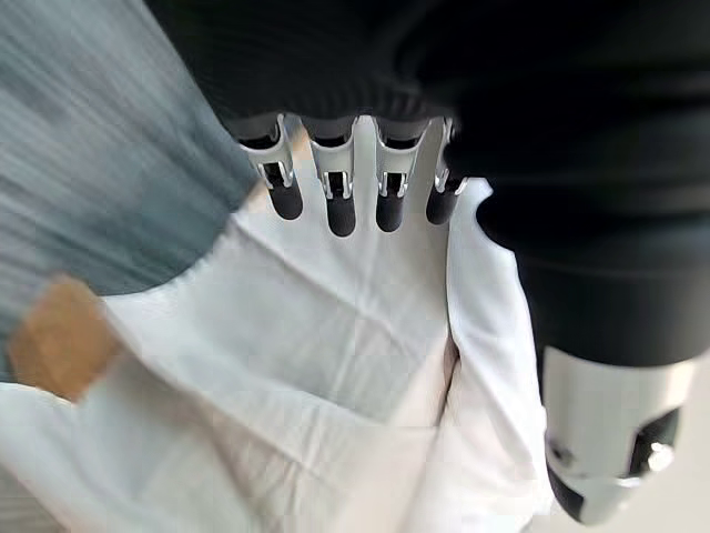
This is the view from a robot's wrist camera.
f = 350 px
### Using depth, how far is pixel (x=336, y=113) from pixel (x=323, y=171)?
7.9 cm.

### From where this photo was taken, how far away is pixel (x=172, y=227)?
62.7 cm.

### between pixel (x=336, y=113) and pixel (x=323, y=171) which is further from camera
Pixel (x=323, y=171).

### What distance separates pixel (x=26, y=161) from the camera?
45.6 cm.

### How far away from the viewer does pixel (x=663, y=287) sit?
5.1 cm.

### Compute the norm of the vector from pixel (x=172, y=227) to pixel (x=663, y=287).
70.1 cm.

